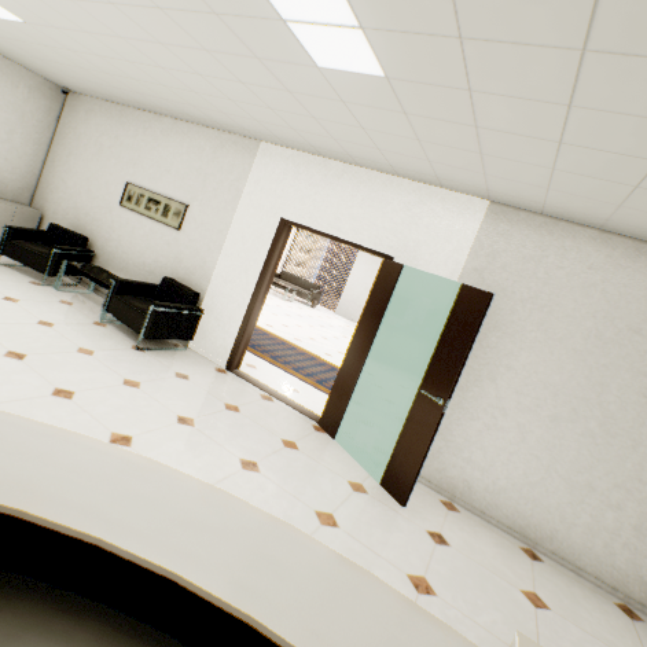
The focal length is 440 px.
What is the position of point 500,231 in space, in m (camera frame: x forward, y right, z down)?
(4.59, 1.80, -0.97)

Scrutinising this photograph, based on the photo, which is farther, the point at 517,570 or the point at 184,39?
the point at 517,570

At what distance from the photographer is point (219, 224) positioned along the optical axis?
5911 millimetres

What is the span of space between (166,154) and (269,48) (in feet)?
13.8

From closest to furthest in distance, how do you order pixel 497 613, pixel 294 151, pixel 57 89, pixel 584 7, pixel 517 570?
pixel 584 7 → pixel 497 613 → pixel 517 570 → pixel 294 151 → pixel 57 89

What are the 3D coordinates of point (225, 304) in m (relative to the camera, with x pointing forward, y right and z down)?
(5.86, -1.33, -0.28)

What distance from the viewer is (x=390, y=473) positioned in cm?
437

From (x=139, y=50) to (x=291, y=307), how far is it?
10.4 m

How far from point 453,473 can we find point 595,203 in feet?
9.37

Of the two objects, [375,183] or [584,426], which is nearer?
[584,426]

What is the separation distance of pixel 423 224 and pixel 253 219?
222 cm

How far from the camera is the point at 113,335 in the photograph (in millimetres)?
5324

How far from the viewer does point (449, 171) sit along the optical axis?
13.3 feet

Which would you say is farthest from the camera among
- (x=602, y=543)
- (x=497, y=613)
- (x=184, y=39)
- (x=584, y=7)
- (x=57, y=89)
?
(x=57, y=89)

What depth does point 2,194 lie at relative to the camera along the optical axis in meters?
6.99

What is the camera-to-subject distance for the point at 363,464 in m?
4.74

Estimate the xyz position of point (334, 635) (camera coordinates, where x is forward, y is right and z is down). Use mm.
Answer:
(1004, 17, 646)

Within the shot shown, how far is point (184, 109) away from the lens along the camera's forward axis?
535 cm

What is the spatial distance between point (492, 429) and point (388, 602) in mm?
3797

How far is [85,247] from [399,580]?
6335 mm

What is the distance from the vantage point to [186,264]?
20.1ft

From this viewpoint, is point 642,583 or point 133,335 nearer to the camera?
point 642,583

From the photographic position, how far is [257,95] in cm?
376
